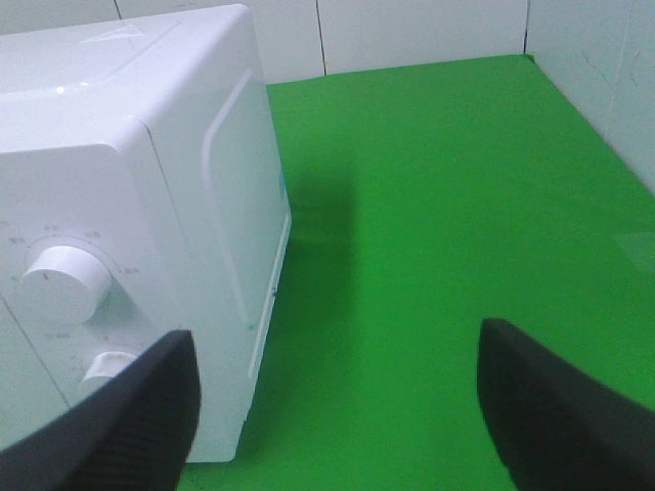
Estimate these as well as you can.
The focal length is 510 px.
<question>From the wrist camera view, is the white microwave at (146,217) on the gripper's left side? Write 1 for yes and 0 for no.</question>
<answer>1</answer>
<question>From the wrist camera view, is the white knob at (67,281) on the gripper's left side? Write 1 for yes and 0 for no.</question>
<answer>1</answer>
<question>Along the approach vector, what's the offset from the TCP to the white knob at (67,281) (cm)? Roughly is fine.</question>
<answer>Around 12 centimeters</answer>
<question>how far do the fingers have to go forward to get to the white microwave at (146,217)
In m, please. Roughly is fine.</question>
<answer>Around 0.13 meters</answer>
